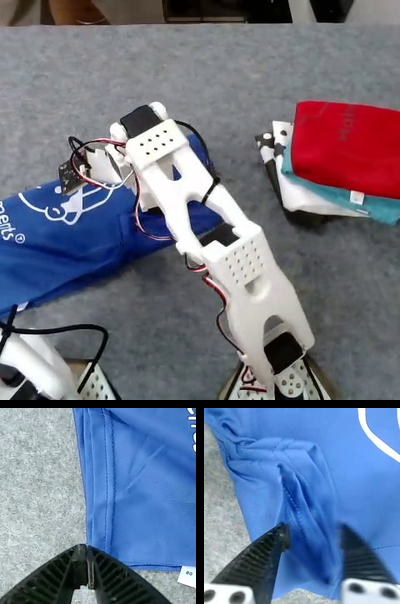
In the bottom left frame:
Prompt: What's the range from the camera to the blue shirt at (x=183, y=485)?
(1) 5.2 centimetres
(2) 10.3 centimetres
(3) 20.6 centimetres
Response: (3)

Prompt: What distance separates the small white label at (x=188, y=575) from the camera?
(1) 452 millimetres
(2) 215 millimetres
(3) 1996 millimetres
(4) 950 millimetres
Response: (2)

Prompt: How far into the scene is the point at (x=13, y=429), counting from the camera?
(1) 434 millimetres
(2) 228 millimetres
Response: (2)

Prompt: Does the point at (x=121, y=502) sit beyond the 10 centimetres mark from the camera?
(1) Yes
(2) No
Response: (1)

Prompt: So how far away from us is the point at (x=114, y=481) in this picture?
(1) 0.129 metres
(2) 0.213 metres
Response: (2)

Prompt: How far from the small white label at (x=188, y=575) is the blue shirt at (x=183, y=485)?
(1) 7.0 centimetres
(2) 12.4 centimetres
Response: (1)

